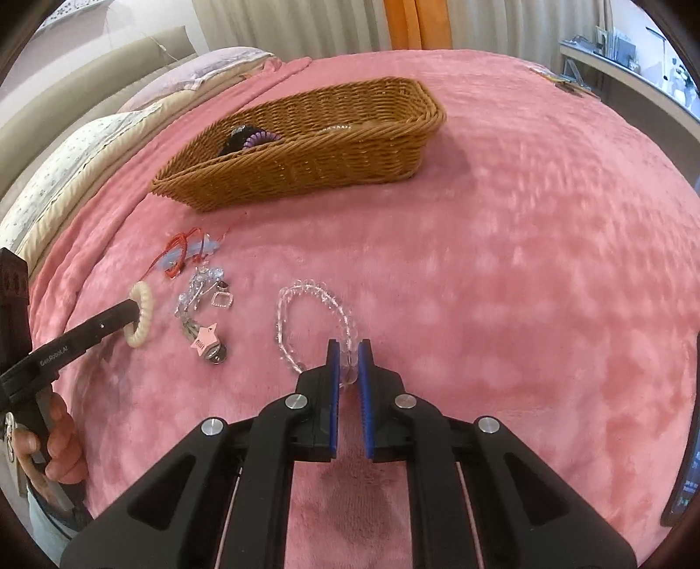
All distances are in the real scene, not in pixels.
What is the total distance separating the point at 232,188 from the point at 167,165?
109 mm

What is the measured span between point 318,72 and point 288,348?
949 mm

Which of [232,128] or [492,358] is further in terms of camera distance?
[232,128]

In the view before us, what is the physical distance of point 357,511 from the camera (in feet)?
0.284

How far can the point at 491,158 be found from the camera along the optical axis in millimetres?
214

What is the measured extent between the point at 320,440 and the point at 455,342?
0.088 meters

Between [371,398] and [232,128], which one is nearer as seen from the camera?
[371,398]

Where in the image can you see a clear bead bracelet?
(306, 298)

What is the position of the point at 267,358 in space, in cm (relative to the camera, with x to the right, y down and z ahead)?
(-4.6, 4.1, 14.1)

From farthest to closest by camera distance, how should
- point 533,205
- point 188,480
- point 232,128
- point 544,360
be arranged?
1. point 232,128
2. point 533,205
3. point 544,360
4. point 188,480

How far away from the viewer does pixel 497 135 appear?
0.798 ft

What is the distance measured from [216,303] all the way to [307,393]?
12.1 cm

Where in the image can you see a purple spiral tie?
(263,138)

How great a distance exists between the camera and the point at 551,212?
16.4 centimetres

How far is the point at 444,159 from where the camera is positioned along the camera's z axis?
8.75 inches

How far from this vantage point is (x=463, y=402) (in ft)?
0.353

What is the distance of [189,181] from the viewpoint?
189 millimetres

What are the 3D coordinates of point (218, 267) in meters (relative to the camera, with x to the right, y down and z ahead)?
(-0.102, -0.013, 0.195)

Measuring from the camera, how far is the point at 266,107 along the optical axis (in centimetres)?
29.5
